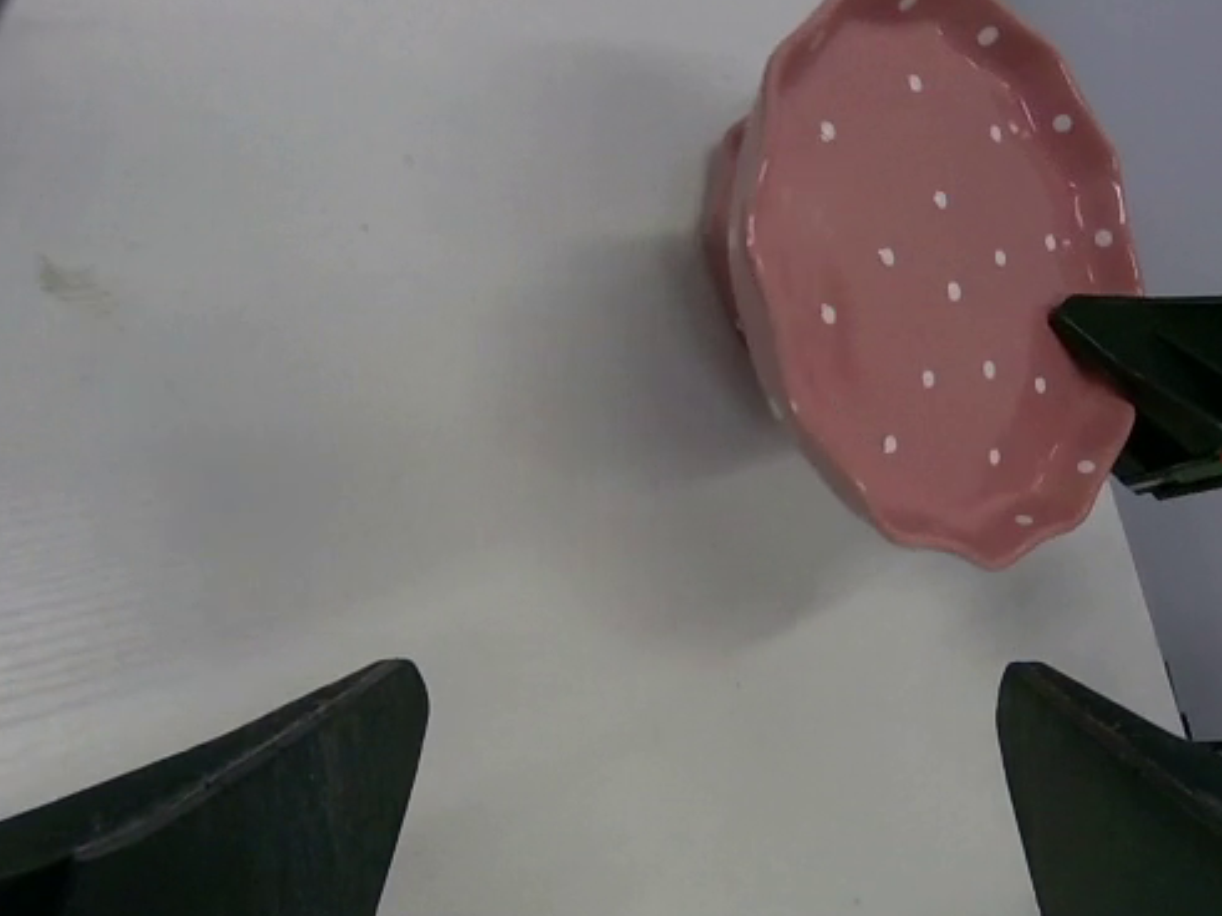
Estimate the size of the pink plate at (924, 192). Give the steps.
True size ≈ 18.9 cm
Edge pixels: (802, 27), (1079, 522)
Size in pixels = sqrt((1079 - 802)^2 + (522 - 27)^2) = 567 px
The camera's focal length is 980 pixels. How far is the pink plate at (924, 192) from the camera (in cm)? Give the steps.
Depth = focal length * true size / size in pixels = 980 * 18.9 / 567 = 32.7 cm
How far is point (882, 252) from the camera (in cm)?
32.0
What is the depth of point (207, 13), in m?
0.360
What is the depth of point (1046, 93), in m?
0.361
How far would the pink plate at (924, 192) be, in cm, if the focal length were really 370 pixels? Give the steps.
Depth = focal length * true size / size in pixels = 370 * 18.9 / 567 = 12.3 cm
